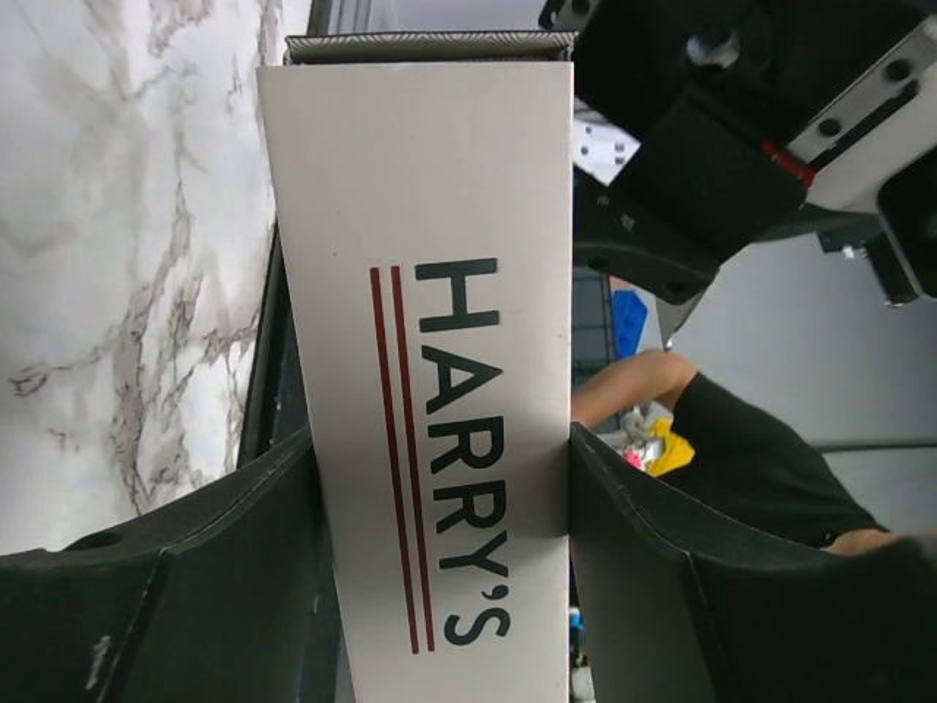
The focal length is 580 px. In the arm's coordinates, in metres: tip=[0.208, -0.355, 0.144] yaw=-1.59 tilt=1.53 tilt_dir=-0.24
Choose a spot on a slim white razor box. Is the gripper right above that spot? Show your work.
Slim white razor box: pixel (426, 192)
Spot straight below the gripper: (21, 457)
Error right in the image ~ -0.062 m, ignoring height (the point only appears right of the landing spot because of the viewpoint)
Error up in the image ~ 0.022 m
Image right, in the arm's axes = (cos(yaw), sin(yaw)) = (cos(-1.59), sin(-1.59)) = (-0.019, -1.000)
Image up, in the arm's axes = (-sin(yaw), cos(yaw)) = (1.000, -0.019)
Move = error right * image right + error up * image up = -0.062 * (-0.019, -1.000) + 0.022 * (1.000, -0.019) = (0.023, 0.062) m
New position = tip + move = (0.208, -0.355) + (0.023, 0.062) = (0.231, -0.293) m
Length of the move = sqrt(0.023**2 + 0.062**2) = 0.066 m
Lined up (within 0.02 m)? 0.066 >= 0.02, so no
